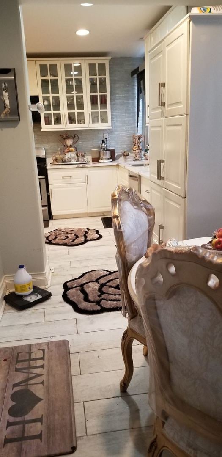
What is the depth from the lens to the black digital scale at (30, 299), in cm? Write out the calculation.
Edges: (7, 304), (50, 291)
Real span parallel to the image plane ≈ 36.0 cm
Apparent span = √((50 - 7)² + (304 - 291)²) = 45 px
Focal length ≈ 340 px
Distance = focal length × real span / apparent span = 340 × 36.0 / 45 = 272.0 cm
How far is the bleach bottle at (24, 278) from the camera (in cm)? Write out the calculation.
Edges: (21, 265), (24, 295)
Real span parallel to the image plane ≈ 25.0 cm
Apparent span = √((24 - 21)² + (295 - 265)²) = 30 px
Distance = focal length × real span / apparent span = 340 × 25.0 / 30 = 283.3 cm
